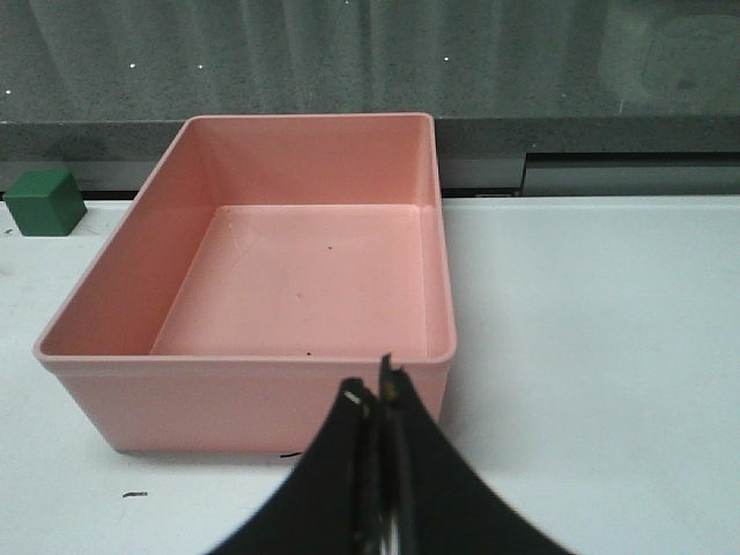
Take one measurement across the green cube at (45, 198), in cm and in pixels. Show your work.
Real span ≈ 6.5 cm
Opposite edges: (45, 171), (45, 235)
Apparent span = 235 − 171 = 64 px
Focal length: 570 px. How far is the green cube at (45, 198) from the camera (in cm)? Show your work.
Distance from the camera = focal length × real span ÷ apparent span = 570 × 6.5 ÷ 64 = 57.9 cm
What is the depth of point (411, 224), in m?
0.575
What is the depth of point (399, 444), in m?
0.086
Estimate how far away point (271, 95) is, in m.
0.618
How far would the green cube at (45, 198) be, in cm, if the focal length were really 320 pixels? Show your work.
Distance from the camera = focal length × real span ÷ apparent span = 320 × 6.5 ÷ 64 = 32.5 cm
